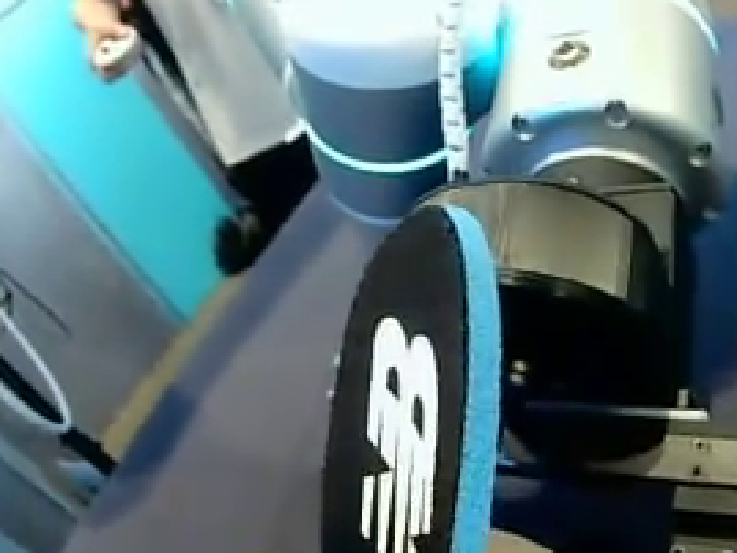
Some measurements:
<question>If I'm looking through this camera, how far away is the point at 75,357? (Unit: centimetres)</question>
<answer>213.6cm</answer>
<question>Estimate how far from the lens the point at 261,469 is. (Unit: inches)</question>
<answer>13.3in</answer>
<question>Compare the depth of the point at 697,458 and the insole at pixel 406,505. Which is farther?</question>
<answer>the point at 697,458</answer>
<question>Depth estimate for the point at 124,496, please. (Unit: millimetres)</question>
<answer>392mm</answer>
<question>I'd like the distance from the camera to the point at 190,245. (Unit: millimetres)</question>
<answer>2617mm</answer>
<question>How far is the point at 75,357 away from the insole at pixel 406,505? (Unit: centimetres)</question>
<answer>239.8cm</answer>
